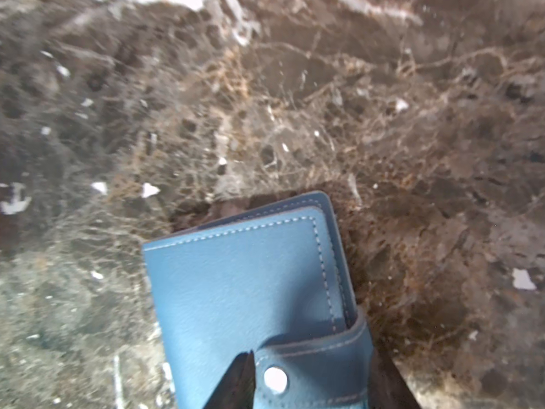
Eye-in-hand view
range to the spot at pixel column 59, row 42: 6.2 in.
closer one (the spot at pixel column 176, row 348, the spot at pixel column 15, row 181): The spot at pixel column 176, row 348.
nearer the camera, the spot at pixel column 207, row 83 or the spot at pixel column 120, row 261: The spot at pixel column 207, row 83.
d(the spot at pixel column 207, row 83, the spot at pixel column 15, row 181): 4.8 in.
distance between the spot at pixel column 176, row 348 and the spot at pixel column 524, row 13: 6.3 in.
